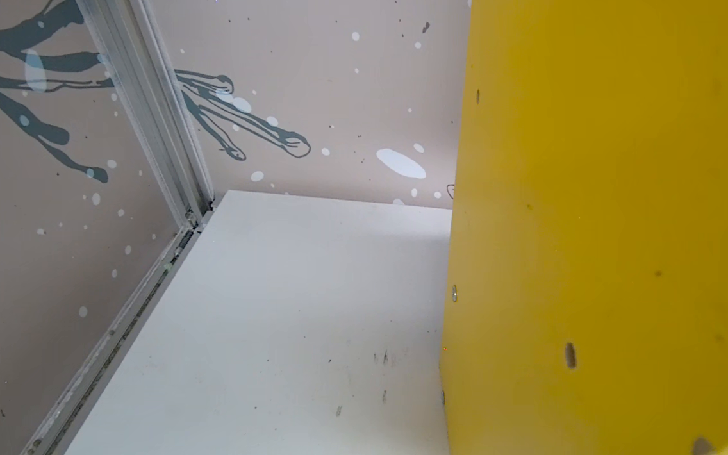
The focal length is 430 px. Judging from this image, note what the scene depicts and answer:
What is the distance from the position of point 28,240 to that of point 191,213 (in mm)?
205

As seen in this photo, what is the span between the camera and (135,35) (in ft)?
1.621

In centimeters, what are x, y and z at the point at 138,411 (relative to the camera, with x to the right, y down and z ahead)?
(-18.3, 14.6, 40.4)

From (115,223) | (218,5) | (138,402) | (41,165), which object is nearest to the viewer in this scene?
(138,402)

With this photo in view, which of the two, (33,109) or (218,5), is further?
(218,5)

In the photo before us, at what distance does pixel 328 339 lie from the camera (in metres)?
0.434

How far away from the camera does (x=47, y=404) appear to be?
0.463 m

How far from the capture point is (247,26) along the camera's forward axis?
49.2 centimetres

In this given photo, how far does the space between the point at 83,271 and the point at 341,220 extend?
0.260m

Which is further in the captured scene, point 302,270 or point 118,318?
point 118,318

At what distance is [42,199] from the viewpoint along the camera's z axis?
44.9cm

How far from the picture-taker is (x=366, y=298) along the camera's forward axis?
46.6 cm

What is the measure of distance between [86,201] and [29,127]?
0.264 ft

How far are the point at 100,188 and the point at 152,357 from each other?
178 mm

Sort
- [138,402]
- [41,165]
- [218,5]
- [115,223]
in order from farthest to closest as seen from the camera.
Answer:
1. [115,223]
2. [218,5]
3. [41,165]
4. [138,402]

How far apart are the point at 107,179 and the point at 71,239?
70 mm

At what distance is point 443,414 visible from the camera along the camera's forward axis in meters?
0.366

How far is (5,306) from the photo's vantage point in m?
0.421

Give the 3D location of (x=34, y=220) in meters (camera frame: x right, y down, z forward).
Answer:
(-0.277, -0.004, 0.442)

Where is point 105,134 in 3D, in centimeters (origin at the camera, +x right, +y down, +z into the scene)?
(-25.5, -8.7, 51.1)

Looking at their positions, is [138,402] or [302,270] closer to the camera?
[138,402]

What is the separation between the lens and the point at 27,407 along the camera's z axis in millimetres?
444

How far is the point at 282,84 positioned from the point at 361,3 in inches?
5.07
